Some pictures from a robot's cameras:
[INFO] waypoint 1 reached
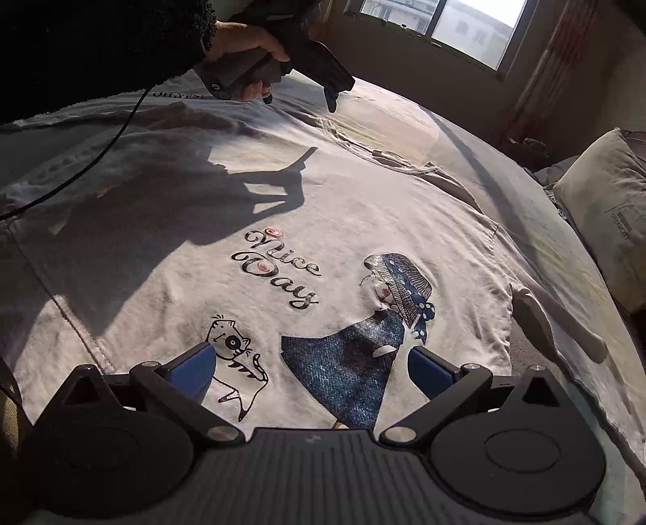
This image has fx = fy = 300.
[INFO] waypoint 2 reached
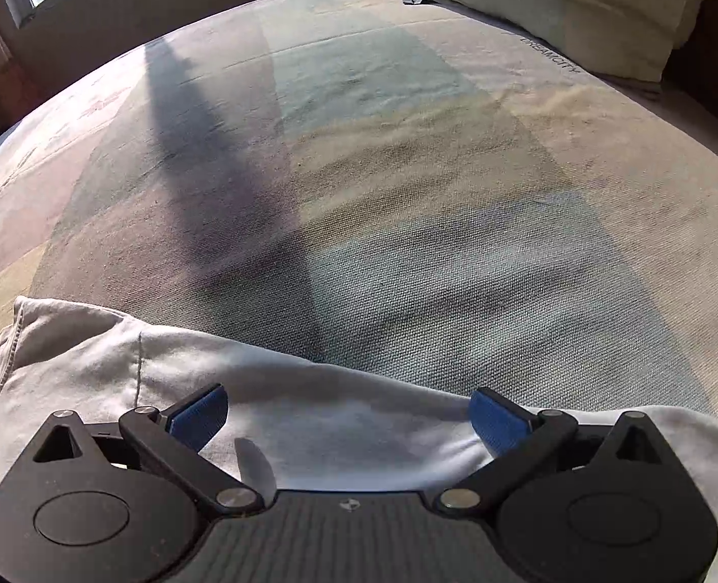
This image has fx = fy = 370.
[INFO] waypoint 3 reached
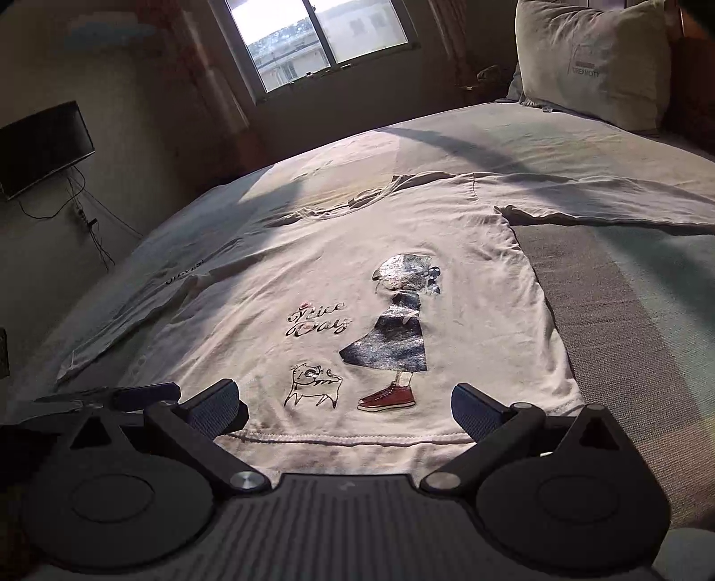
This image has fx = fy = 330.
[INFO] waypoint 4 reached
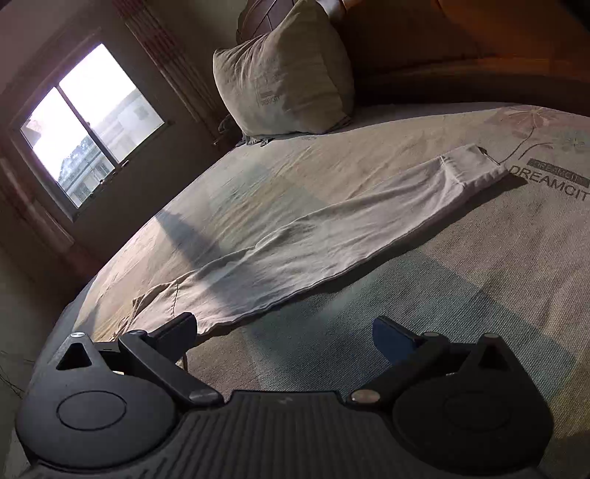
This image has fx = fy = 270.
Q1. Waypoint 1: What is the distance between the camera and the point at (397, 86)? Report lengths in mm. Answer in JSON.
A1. {"answer_mm": 2019}

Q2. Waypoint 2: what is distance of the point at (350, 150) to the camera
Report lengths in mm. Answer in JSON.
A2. {"answer_mm": 246}

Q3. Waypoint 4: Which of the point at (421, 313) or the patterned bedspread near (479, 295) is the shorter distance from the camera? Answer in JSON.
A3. {"answer": "patterned bedspread near (479, 295)"}

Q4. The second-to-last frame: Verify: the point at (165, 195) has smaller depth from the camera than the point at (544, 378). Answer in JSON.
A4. {"answer": false}

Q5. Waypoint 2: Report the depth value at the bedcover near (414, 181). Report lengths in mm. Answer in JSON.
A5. {"answer_mm": 219}

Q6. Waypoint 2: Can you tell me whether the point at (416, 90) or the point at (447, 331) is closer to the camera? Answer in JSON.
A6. {"answer": "point at (447, 331)"}

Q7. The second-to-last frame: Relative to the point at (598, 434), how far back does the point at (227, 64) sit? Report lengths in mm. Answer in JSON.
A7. {"answer_mm": 2046}

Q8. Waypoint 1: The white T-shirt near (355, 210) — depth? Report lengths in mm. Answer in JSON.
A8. {"answer_mm": 299}

